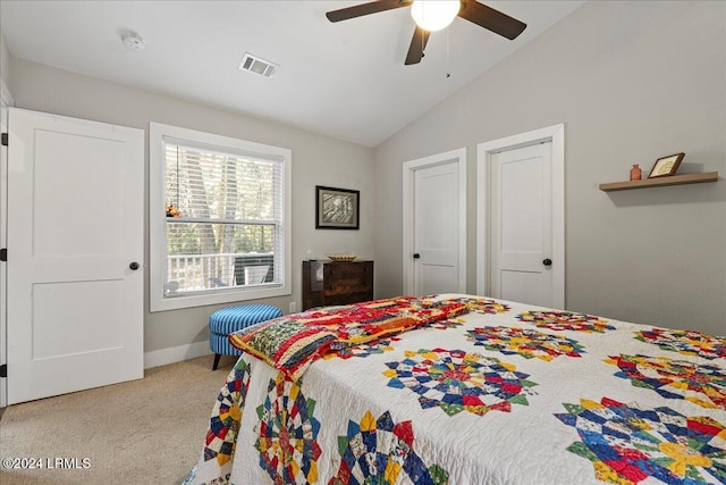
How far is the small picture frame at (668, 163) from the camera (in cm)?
227.0
